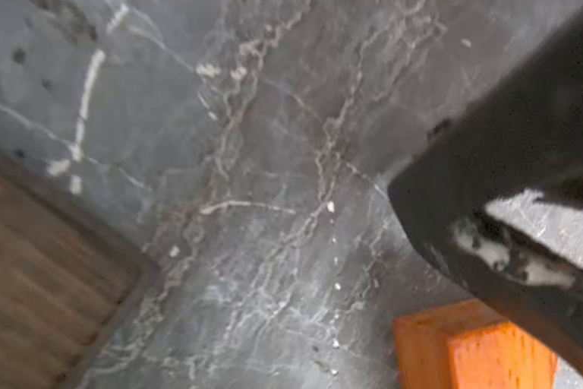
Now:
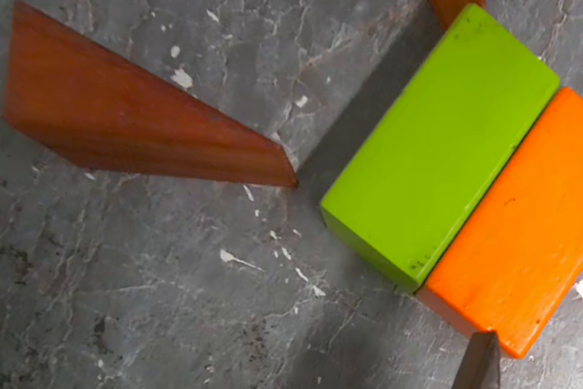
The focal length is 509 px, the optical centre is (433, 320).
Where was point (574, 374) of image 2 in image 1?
out of view
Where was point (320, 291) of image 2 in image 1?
out of view
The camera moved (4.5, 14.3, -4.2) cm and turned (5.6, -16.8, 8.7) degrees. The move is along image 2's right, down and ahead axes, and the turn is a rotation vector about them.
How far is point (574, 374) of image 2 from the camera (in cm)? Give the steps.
Match in image 1: out of view, so can't triangulate
Depth ≈ 15.2 cm
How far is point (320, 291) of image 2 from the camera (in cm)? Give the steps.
Match in image 1: out of view, so can't triangulate
Depth ≈ 14.3 cm
